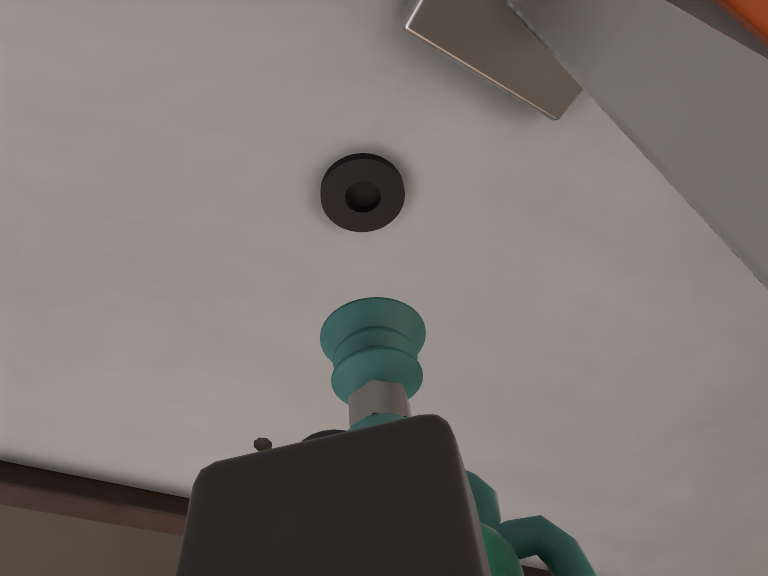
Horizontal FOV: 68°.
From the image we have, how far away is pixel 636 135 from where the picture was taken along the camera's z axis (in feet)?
0.282

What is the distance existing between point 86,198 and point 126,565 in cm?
165.2

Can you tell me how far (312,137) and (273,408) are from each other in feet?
0.444

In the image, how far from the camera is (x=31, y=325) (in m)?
0.219

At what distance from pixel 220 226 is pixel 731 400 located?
26.1cm

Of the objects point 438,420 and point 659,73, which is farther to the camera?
point 659,73

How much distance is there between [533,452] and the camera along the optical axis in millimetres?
305

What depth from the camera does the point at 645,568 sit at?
41.5 centimetres

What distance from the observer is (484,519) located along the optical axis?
93mm

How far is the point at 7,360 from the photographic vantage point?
9.04 inches

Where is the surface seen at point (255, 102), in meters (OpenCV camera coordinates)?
(-0.038, -0.055, 0.171)

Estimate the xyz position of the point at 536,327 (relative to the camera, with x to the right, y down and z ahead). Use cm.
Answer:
(6.5, 1.7, 24.3)

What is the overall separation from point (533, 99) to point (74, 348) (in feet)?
0.639

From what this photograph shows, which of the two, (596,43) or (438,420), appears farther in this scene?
(596,43)

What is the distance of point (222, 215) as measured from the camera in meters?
0.195

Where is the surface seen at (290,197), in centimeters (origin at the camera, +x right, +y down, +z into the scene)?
(-3.1, -3.0, 19.3)

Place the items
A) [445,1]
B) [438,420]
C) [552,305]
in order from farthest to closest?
[552,305] → [445,1] → [438,420]

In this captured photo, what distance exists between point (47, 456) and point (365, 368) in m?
0.227

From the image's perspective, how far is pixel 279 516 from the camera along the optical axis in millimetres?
60

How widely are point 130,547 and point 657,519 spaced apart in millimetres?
1578

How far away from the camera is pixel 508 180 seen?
195mm

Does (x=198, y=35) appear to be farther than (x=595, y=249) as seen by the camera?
No

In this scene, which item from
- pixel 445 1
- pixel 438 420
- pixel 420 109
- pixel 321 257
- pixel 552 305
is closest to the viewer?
pixel 438 420
